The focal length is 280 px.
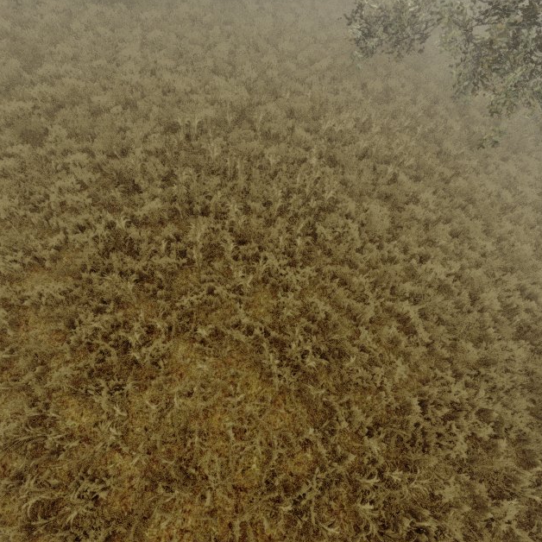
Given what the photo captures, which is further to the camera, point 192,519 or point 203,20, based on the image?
point 203,20

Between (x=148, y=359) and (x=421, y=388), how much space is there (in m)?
5.13

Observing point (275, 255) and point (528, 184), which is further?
point (528, 184)

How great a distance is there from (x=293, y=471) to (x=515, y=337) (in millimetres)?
5985

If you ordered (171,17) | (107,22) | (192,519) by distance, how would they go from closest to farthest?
(192,519) → (107,22) → (171,17)

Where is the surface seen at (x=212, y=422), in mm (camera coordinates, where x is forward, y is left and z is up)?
(4738, 996, -2592)

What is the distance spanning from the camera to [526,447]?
4.95m

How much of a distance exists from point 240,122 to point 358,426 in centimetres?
894

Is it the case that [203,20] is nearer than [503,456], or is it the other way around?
[503,456]

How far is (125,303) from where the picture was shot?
221 inches

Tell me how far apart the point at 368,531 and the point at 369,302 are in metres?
3.71

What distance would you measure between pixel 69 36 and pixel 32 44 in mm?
1469

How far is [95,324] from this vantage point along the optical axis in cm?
481

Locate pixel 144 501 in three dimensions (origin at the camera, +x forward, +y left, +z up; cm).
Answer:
(410, 187, -341)

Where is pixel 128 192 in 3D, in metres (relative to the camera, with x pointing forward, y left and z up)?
(7.12, 3.67, 2.01)

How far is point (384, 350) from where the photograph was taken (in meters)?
5.84

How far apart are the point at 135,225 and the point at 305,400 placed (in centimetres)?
539

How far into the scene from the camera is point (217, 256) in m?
6.49

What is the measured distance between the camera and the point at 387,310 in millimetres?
6373

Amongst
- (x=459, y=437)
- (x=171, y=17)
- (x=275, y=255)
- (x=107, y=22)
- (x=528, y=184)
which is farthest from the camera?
(x=171, y=17)

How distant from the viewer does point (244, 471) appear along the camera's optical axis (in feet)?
14.6

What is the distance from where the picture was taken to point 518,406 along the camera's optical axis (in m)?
5.09

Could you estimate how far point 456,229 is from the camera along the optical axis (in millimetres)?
7821
